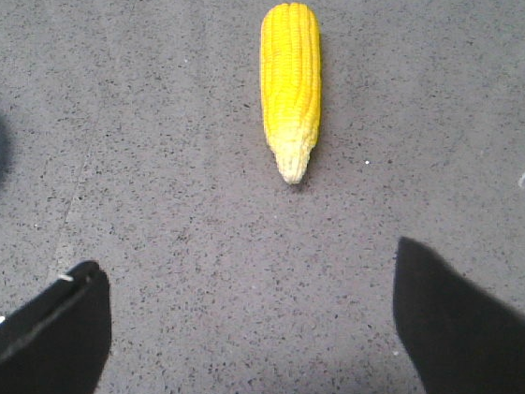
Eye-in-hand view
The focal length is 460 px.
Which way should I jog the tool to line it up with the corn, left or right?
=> right
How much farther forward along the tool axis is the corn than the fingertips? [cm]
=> 24.8 centimeters
